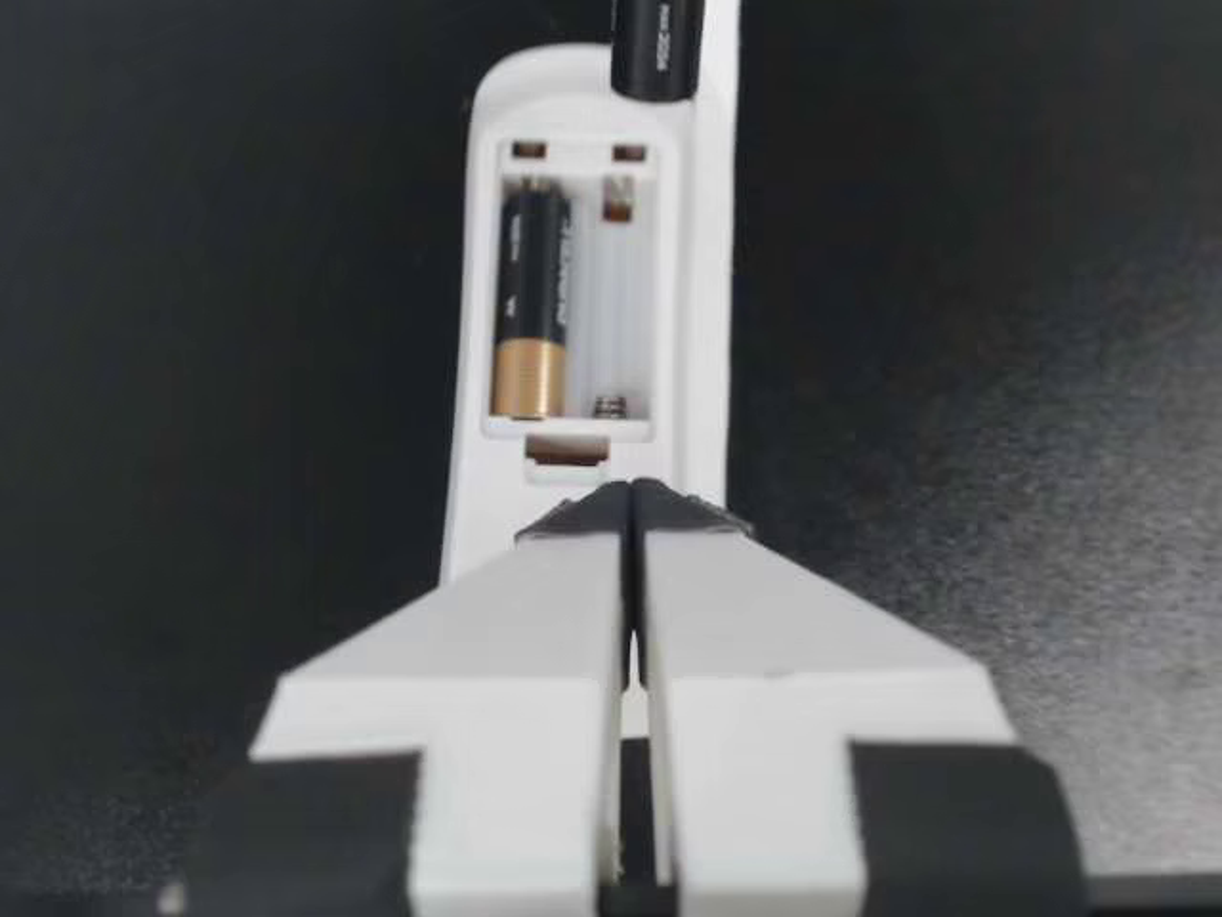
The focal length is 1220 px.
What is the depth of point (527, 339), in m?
0.231
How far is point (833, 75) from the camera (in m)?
0.277
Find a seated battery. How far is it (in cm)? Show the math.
Location: (533, 298)
Opposite edges: (496, 297), (567, 301)
Apparent size = sqrt((567 - 496)**2 + (301 - 297)**2) = 71 px
Actual size ~ 1.4 cm
Distance = focal length * actual size / apparent size = 1220 * 1.4 / 71 = 24.1 cm
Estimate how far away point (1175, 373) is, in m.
0.261
